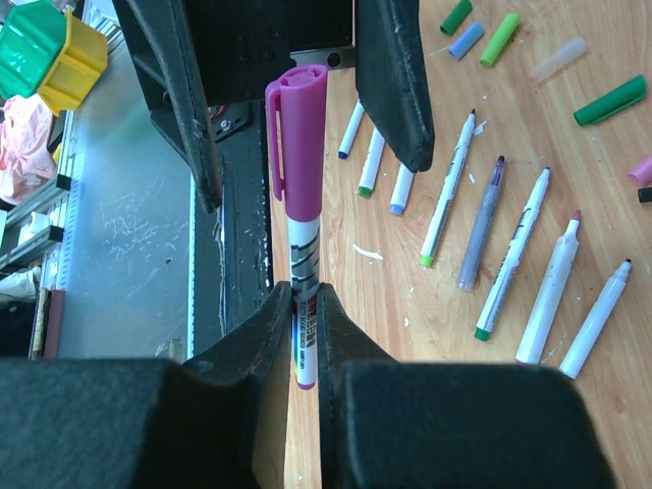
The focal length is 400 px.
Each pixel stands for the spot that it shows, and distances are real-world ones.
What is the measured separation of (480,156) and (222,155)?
0.324 m

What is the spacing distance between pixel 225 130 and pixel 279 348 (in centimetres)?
46.9

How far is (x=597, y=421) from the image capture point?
234mm

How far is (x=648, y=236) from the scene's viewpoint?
240 millimetres

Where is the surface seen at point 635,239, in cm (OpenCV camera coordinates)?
(19.4, -0.1, 24.4)

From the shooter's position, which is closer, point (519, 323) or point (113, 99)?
point (519, 323)

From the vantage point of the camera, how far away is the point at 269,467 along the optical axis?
7.5 cm

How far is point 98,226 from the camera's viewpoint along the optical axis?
0.665 m

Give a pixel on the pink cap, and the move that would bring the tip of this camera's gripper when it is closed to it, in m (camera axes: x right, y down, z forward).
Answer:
(304, 143), offset (0.002, -0.044, -0.051)

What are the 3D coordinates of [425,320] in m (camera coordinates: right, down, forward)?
(0.080, 0.061, 0.308)

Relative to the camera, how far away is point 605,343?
9.45 inches

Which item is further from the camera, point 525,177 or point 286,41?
point 525,177

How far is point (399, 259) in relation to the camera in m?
0.333

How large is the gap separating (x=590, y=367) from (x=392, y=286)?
145mm

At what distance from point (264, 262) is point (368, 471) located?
0.401 m

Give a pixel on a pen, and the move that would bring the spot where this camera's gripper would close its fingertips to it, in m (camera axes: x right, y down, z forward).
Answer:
[304, 265], offset (0.000, -0.012, -0.022)

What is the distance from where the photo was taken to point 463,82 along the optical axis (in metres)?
0.338

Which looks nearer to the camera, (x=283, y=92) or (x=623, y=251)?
(x=283, y=92)

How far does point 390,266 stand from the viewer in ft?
1.106
